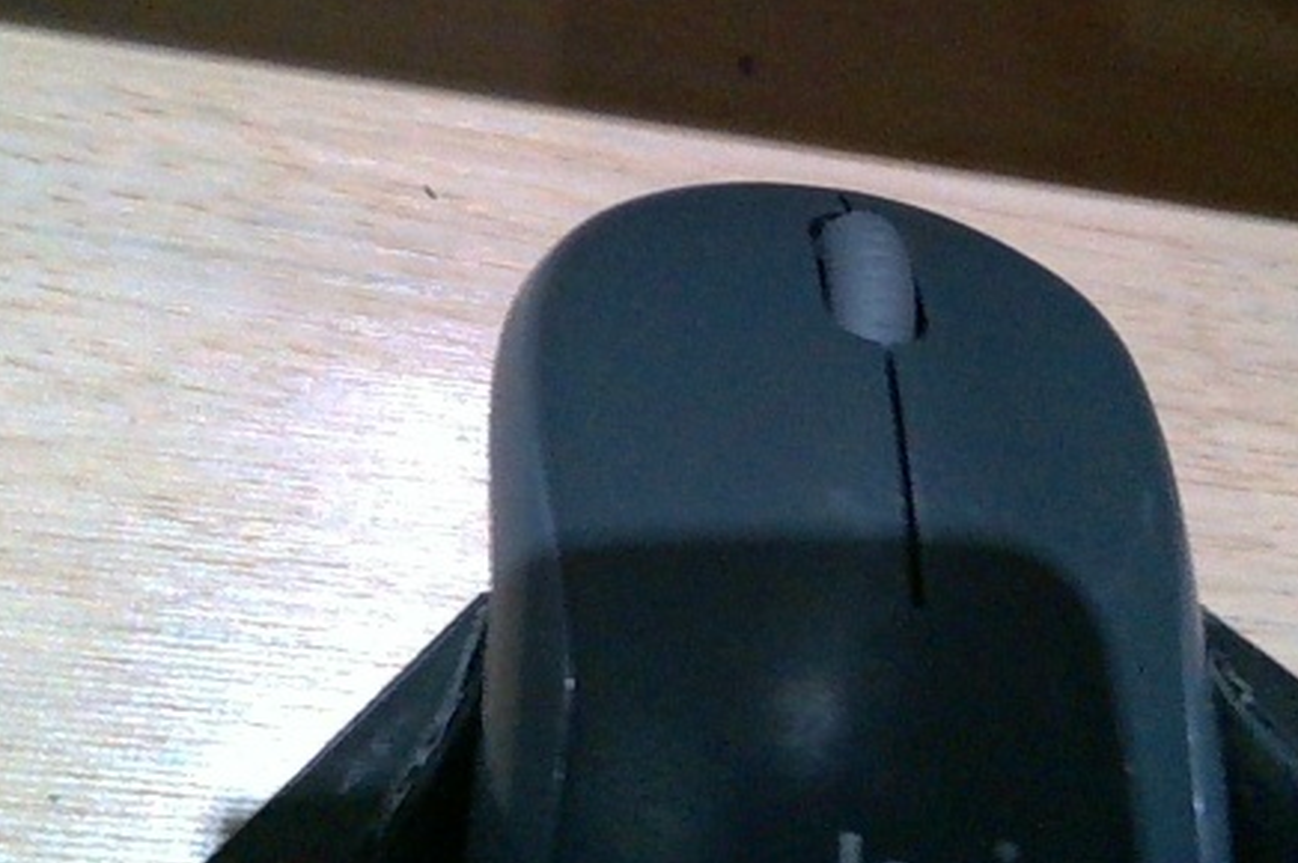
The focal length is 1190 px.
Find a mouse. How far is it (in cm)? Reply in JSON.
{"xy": [852, 790], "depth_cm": 7.2}
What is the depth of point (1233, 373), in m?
0.129
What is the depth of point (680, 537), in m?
0.079
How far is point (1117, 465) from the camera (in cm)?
8.8
